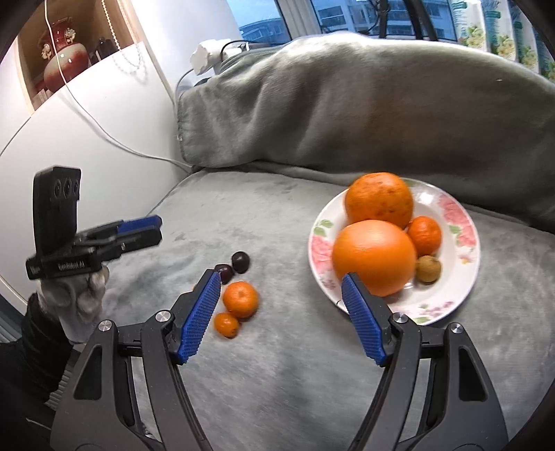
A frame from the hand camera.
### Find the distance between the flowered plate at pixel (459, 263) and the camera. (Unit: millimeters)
Maybe 145 millimeters.

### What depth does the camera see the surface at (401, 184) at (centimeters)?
Maybe 17.1 centimeters.

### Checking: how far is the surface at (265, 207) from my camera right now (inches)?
The depth is 12.6 inches.

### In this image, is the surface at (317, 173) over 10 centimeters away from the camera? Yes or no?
yes

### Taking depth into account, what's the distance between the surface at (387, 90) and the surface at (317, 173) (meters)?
The distance is about 0.178 meters.

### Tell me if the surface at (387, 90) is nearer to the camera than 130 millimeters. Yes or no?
no

